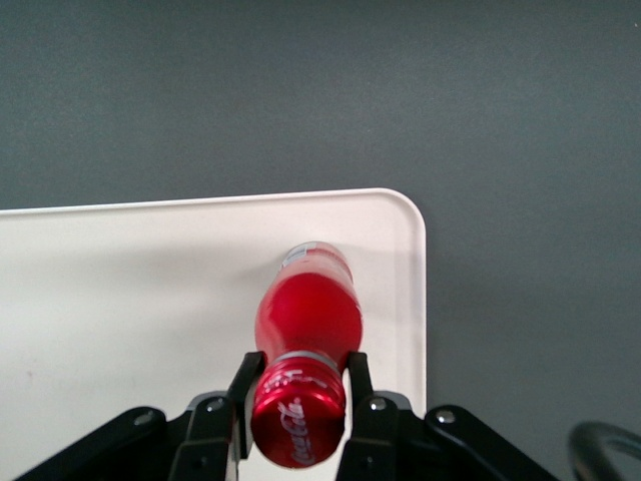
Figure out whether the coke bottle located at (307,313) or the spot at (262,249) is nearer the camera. The coke bottle located at (307,313).
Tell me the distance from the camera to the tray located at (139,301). 28.9 cm.
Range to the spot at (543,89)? 27.4 cm.
